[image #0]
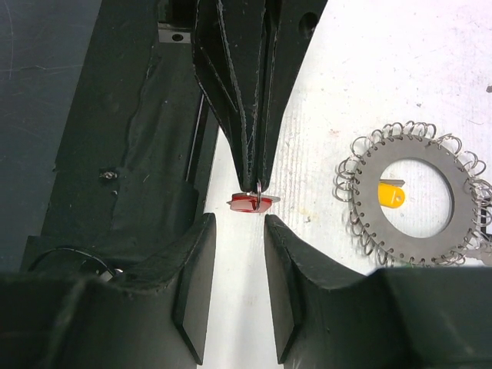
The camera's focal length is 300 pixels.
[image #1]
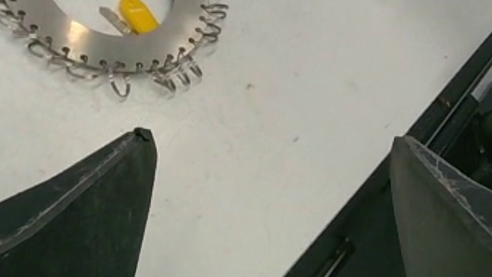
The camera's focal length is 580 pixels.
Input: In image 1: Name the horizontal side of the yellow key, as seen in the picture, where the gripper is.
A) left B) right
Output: B)
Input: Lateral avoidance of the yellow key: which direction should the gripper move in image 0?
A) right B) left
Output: B)
